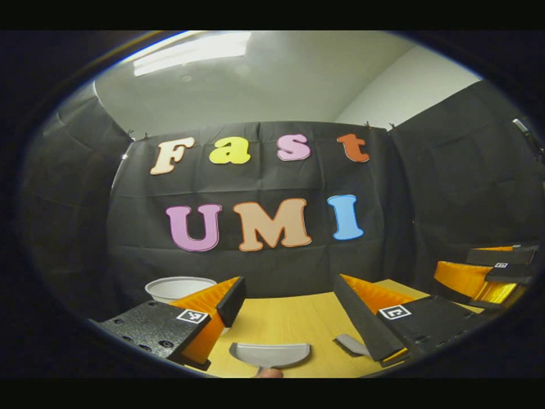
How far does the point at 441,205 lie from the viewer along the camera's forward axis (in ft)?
1.85

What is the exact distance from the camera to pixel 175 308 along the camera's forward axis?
71mm

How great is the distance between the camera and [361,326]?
71mm

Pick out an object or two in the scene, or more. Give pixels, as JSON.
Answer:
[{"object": "grey dustpan", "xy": [271, 354]}, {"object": "white garbage bin", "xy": [179, 288]}, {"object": "small broom", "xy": [349, 344]}]

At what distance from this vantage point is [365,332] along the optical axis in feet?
0.21

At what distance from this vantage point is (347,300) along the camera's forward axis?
0.340ft

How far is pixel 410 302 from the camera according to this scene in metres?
0.06

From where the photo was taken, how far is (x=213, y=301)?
9.4 centimetres

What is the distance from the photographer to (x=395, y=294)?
0.08m

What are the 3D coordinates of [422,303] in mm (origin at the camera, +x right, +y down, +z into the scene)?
(76, 59, 54)
